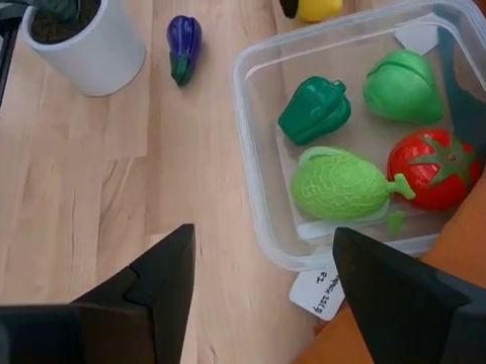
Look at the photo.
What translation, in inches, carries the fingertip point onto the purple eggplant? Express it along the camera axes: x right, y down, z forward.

(-2.2, -6.3, 8.4)

